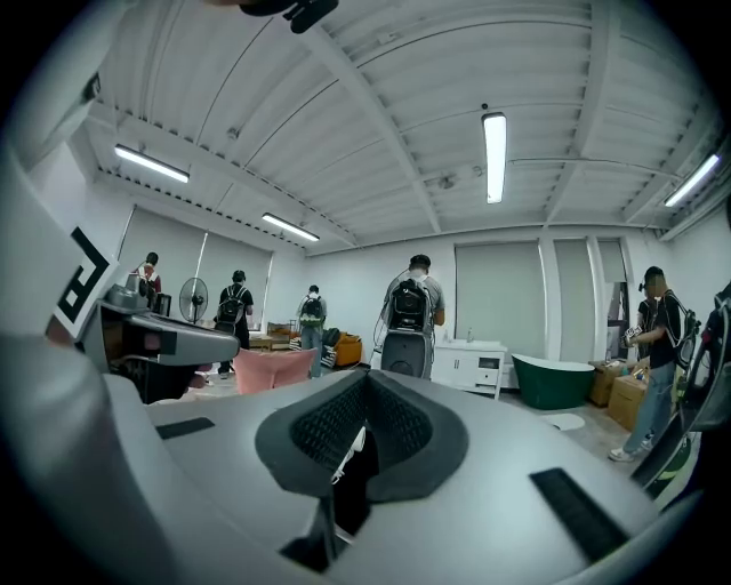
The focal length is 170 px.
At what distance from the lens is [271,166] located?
1.793 meters

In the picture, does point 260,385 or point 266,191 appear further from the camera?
point 266,191

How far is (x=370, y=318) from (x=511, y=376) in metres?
2.704

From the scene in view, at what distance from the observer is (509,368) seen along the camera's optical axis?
201.8cm

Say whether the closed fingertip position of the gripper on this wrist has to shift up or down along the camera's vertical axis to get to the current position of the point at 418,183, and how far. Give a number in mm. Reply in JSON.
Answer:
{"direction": "up", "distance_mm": 1252}

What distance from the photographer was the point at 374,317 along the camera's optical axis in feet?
11.532

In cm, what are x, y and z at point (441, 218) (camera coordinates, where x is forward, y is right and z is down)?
(279.0, 128.8, -116.0)

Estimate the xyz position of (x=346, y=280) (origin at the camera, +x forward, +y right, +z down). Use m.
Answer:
(4.089, -0.502, -0.111)

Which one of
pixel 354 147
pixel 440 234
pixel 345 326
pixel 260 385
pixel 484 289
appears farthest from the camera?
pixel 345 326

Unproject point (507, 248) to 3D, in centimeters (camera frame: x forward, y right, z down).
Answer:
(246.0, 239.4, -62.6)

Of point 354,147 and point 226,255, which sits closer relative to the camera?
point 354,147

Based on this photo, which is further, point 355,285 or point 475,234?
point 355,285

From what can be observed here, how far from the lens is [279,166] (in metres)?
1.807

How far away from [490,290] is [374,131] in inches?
109.72

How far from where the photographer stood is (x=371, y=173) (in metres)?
1.930

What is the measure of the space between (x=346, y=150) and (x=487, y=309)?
118.66 inches

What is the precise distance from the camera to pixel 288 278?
4.616 m

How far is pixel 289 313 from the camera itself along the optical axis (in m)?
4.616

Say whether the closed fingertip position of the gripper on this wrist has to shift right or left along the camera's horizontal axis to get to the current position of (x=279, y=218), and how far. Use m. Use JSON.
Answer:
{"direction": "left", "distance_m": 1.436}

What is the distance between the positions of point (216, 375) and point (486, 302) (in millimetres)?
4380

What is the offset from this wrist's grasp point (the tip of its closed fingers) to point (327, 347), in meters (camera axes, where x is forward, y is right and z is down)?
(3.096, -0.779, 1.166)

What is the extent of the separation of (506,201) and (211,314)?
236.07 inches

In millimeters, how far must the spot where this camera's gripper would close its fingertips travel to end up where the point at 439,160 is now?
2222

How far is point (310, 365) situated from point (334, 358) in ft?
6.158

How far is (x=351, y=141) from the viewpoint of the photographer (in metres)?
1.479

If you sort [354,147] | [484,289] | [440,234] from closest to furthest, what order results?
[354,147], [484,289], [440,234]

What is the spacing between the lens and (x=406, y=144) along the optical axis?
1458mm
